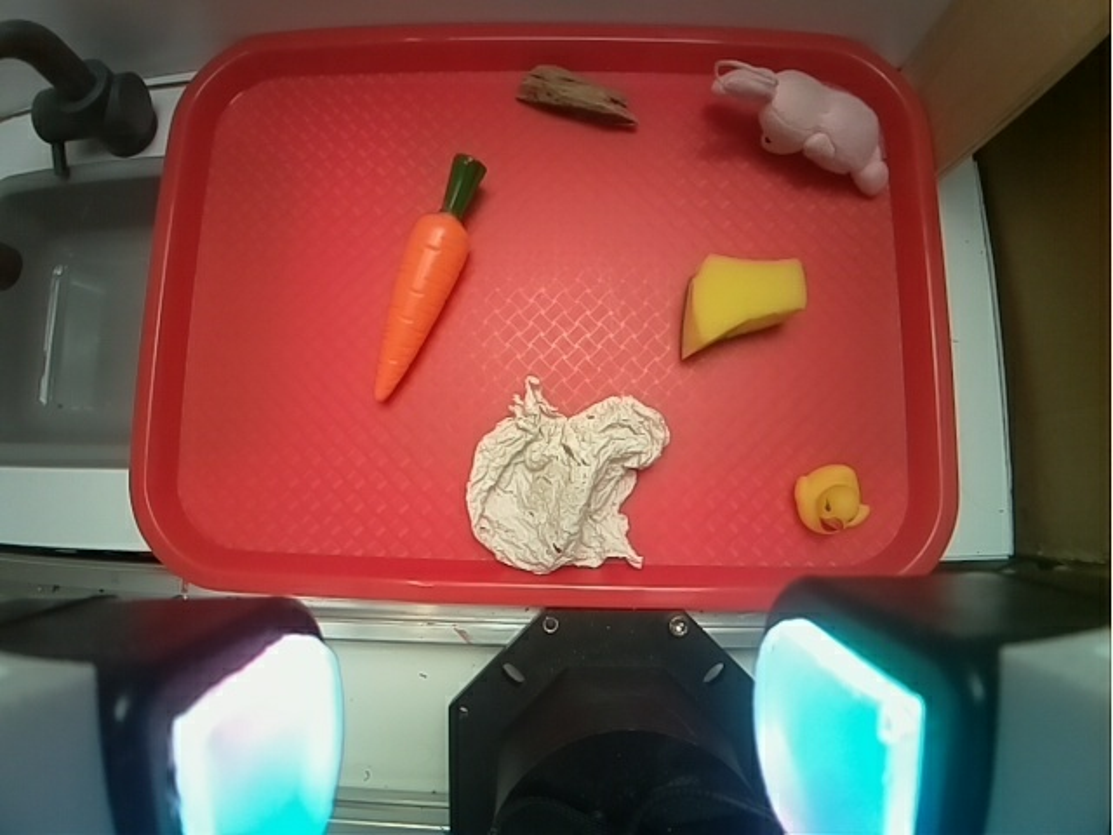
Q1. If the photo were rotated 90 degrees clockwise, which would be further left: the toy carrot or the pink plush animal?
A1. the toy carrot

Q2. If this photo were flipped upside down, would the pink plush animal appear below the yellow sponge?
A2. yes

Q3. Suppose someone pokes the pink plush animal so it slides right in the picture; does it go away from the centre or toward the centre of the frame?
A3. away from the centre

